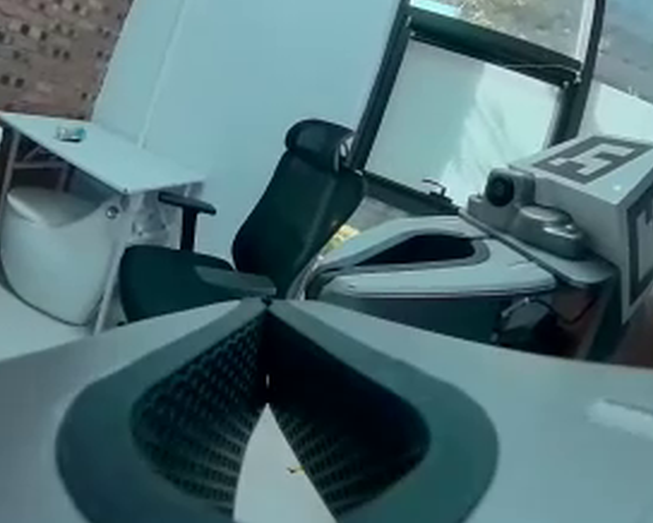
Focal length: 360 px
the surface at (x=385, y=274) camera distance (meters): 0.141
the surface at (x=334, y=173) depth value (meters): 1.212
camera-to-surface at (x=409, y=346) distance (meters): 0.094
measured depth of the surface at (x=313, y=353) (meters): 0.097
